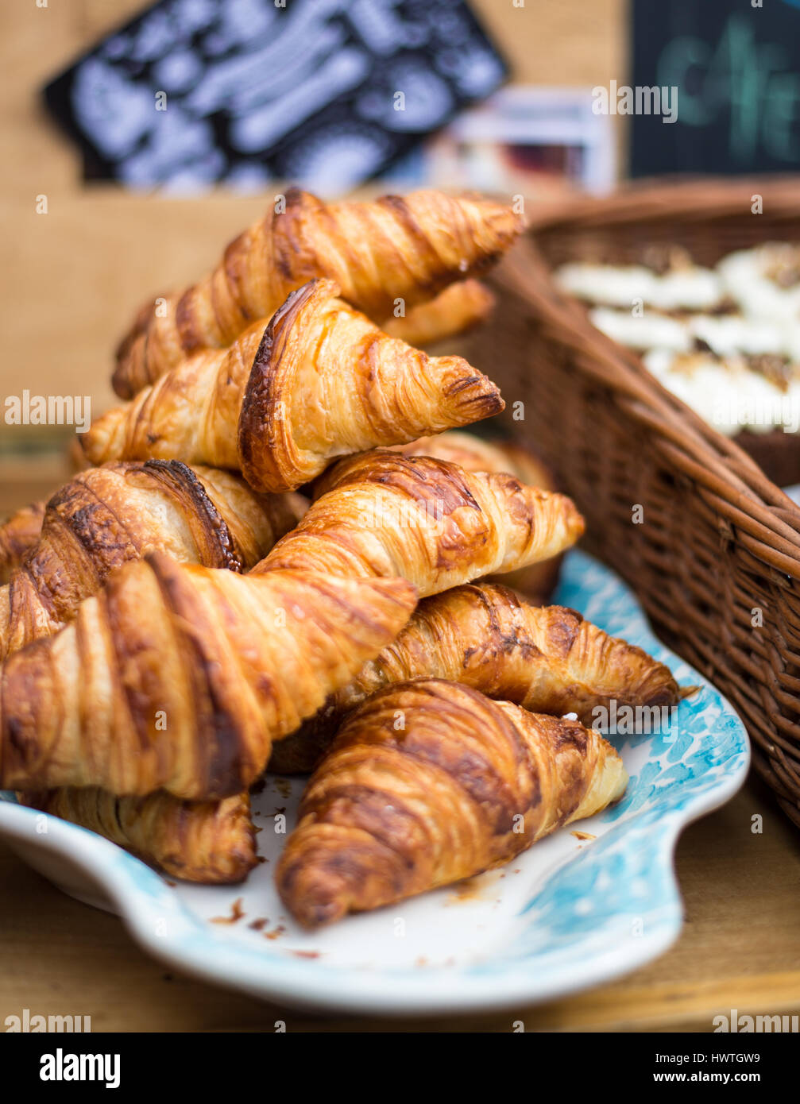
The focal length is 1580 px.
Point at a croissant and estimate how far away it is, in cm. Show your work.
Location: (295, 399)
Edge pixels: (83, 435), (474, 368)
Size in the image = √((474 - 83)² + (435 - 368)²) = 397 px
True size ≈ 13.5 cm
Depth = focal length × true size / size in the image = 1580 × 13.5 / 397 = 53.7 cm
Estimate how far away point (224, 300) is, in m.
0.59
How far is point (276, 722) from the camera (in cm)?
47.5
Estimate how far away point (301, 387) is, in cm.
53.5
